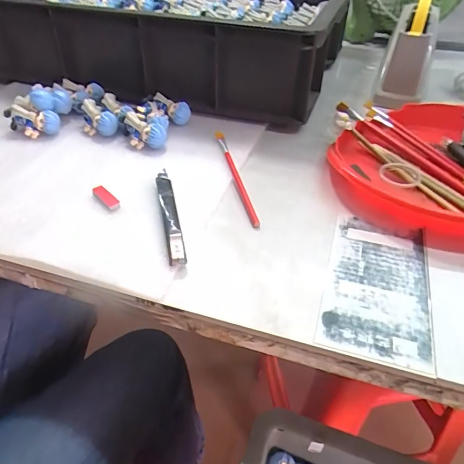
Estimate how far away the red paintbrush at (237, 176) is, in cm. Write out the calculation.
Opposite edges: (216, 131), (258, 229)
Real size parallel to the image plane ≈ 11.4 cm
Size in pixels = √((258 − 216)² + (229 − 131)²) = 107 px
Focal length ≈ 390 px
Distance = focal length × real size / size in pixels = 390 × 11.4 / 107 = 41.6 cm
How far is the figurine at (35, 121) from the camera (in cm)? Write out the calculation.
Opposite edges: (4, 116), (59, 127)
Real size parallel to the image plane ≈ 7.0 cm
Size in pixels = √((59 − 4)² + (127 − 116)²) = 56 px
Distance = focal length × real size / size in pixels = 390 × 7.0 / 56 = 48.8 cm
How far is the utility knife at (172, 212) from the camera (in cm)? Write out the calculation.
Opposite edges: (163, 169), (179, 264)
Real size parallel to the image plane ≈ 9.1 cm
Size in pixels = √((179 − 163)² + (264 − 169)²) = 96 px
Distance = focal length × real size / size in pixels = 390 × 9.1 / 96 = 37.0 cm
